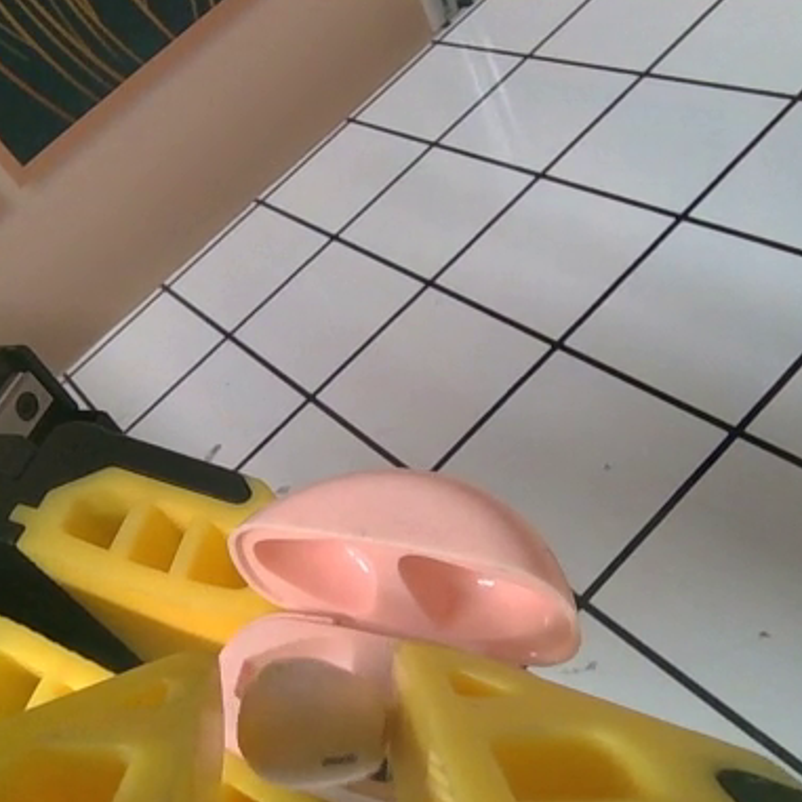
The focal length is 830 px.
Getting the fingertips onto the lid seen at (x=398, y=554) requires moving 0.4 inches to the right, 0.4 inches up and 0.5 inches forward.
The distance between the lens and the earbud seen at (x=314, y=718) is 3.7 inches.
